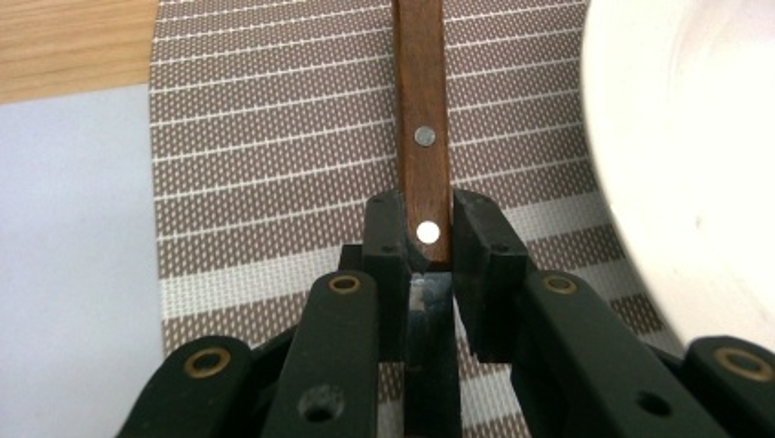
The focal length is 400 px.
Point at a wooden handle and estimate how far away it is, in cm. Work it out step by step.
Location: (417, 22)
Opposite edges: (397, 136), (446, 133)
Size in the image = √((446 - 397)² + (136 - 133)²) = 49 px
Physical size ≈ 1.3 cm
Distance = focal length · physical size / size in the image = 400 · 1.3 / 49 = 10.6 cm
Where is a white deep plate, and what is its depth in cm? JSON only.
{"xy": [679, 55], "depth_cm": 11.7}
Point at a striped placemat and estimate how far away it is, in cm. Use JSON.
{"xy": [273, 99], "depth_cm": 13.3}
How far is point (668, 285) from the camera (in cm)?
8.5
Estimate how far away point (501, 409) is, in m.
0.106
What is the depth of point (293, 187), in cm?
12.3
